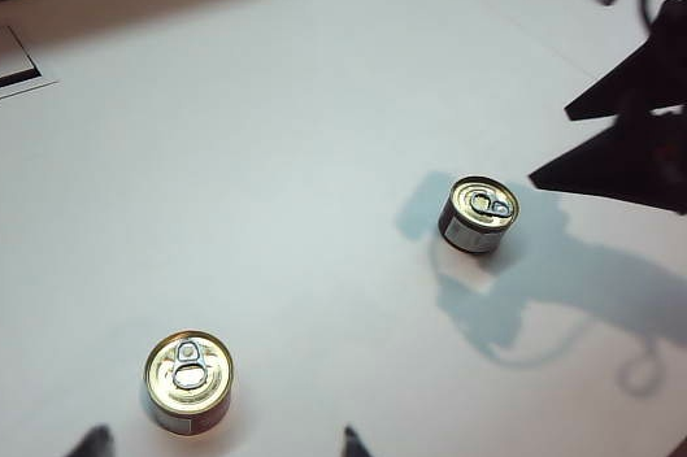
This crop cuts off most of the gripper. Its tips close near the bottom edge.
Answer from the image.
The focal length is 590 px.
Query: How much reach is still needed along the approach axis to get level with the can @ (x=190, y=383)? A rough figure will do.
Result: 20 cm ahead.
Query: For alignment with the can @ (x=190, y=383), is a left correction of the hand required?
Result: yep
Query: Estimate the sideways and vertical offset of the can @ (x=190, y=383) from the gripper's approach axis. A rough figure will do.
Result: Go 5 cm left and 18 cm down.
